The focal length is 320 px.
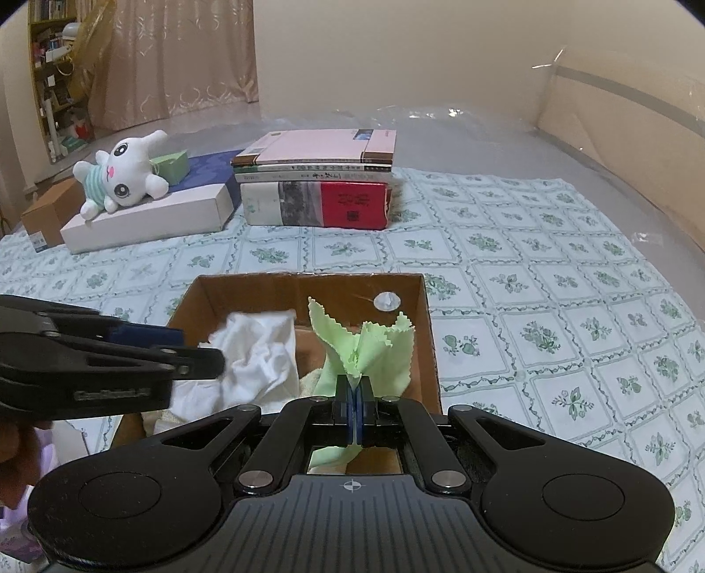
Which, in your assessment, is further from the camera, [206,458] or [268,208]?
[268,208]

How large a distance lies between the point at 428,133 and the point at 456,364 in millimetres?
828

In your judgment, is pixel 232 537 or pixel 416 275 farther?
pixel 416 275

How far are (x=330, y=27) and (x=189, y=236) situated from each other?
3.320 feet

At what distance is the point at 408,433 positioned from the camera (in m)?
0.07

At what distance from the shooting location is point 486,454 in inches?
2.43

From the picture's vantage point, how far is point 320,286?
0.950ft

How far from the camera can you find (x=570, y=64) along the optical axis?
838 mm

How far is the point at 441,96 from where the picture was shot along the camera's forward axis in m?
1.09

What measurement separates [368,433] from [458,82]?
1.39 m

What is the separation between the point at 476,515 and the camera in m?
0.05

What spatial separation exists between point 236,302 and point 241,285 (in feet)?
0.07

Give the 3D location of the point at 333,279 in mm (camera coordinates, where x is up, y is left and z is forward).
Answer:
(23, 15, 285)

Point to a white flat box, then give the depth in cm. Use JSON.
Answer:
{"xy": [150, 216], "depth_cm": 44.0}

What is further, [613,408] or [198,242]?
[198,242]

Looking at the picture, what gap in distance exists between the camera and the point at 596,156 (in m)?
0.85

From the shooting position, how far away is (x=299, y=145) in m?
0.46

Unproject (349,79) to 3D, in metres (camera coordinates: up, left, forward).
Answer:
(0.849, 0.007, 1.035)
